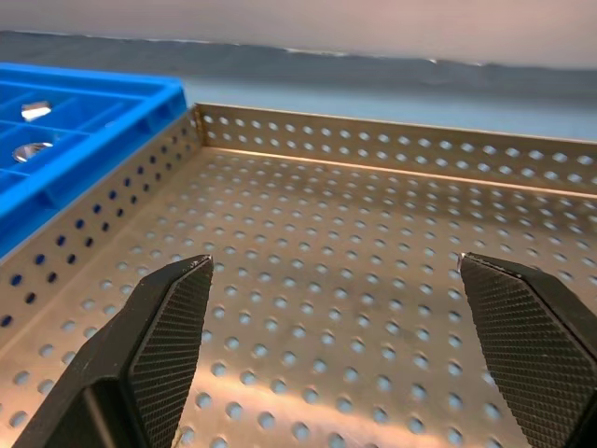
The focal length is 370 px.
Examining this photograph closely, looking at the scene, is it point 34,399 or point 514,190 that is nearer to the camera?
point 34,399

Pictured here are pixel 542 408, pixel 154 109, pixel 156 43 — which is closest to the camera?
pixel 542 408

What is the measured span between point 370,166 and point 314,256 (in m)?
0.122

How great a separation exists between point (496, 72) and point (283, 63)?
10.84 inches

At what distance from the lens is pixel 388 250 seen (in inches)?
10.16

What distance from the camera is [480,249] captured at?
0.254 meters

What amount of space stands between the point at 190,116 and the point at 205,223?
0.323ft

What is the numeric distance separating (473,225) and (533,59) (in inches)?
12.36

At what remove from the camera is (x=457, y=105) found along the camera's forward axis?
404mm

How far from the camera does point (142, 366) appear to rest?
62 millimetres

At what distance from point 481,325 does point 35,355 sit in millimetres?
228

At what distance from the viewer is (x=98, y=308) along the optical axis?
9.07 inches

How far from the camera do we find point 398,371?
0.192m

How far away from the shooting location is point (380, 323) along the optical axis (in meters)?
0.214

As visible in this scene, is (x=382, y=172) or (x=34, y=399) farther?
(x=382, y=172)

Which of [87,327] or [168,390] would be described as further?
[87,327]

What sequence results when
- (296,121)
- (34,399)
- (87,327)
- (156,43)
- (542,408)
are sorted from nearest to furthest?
1. (542,408)
2. (34,399)
3. (87,327)
4. (296,121)
5. (156,43)

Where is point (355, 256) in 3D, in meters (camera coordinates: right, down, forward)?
(0.043, 0.022, 0.256)

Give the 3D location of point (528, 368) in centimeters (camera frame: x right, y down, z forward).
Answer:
(4.7, 2.9, 7.4)

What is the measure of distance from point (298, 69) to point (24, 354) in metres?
0.433

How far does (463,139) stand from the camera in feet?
0.962

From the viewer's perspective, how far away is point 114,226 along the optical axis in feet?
0.856

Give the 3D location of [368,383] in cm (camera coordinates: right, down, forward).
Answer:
(3.8, 8.1, 18.8)
